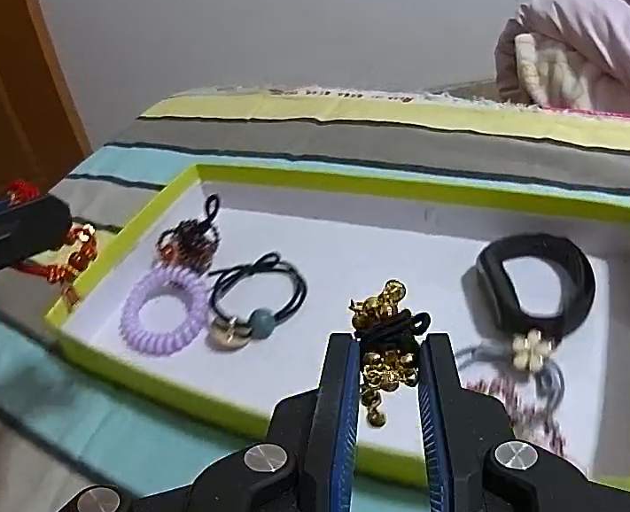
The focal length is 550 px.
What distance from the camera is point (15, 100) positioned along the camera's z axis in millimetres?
983

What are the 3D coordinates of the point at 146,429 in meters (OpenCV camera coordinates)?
(-0.080, 0.082, 0.240)

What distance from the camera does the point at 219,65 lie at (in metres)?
1.312

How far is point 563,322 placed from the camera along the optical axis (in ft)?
0.714

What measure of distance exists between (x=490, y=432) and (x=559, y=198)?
0.671 ft

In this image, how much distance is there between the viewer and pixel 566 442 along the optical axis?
19.0cm

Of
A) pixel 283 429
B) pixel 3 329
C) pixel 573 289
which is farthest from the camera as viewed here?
pixel 3 329

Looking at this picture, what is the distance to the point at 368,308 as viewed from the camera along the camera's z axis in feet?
0.457

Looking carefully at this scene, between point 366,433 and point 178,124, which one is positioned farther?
point 178,124

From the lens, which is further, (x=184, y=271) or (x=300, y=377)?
(x=184, y=271)

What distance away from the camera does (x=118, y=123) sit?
141.3 centimetres

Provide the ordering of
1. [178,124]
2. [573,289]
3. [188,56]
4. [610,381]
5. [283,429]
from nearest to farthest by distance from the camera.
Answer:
1. [283,429]
2. [610,381]
3. [573,289]
4. [178,124]
5. [188,56]

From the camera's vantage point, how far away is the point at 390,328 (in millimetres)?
128

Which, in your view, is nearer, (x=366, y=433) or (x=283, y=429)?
(x=283, y=429)

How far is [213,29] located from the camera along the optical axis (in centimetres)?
125.2

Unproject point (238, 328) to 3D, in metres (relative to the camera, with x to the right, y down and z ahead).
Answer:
(-0.038, 0.035, 0.264)

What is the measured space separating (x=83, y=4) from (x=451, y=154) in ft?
4.008

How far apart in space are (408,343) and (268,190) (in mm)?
227

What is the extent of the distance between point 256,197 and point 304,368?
5.30 inches

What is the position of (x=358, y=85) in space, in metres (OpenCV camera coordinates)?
(0.107, -0.439, 1.355)

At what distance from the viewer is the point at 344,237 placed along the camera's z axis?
0.314 metres

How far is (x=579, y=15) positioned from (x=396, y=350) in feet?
1.957

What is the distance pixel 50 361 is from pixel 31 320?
0.146ft
